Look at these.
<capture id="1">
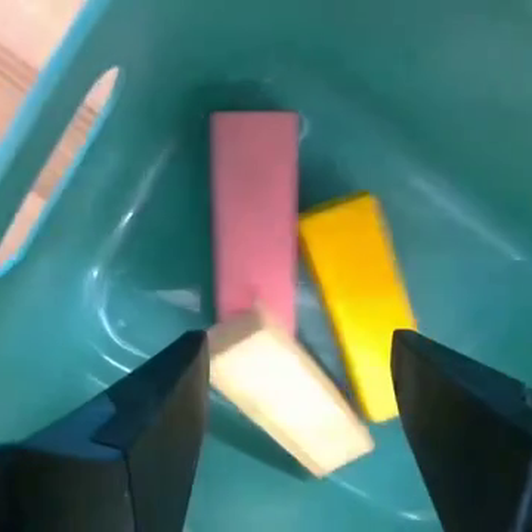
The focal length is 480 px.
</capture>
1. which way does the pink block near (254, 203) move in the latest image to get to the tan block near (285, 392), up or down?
Down
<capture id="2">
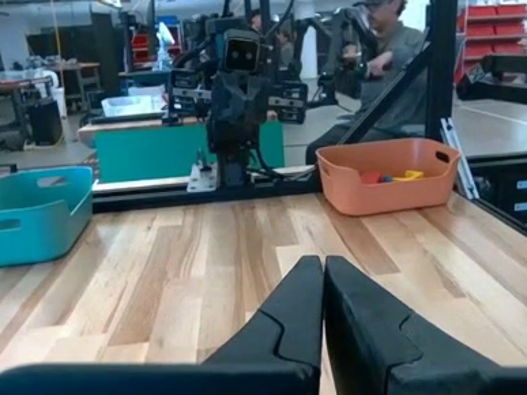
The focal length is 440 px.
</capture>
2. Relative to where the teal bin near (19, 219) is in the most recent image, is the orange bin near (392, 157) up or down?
Up
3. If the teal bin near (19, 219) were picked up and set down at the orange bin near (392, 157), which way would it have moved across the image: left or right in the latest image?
Right
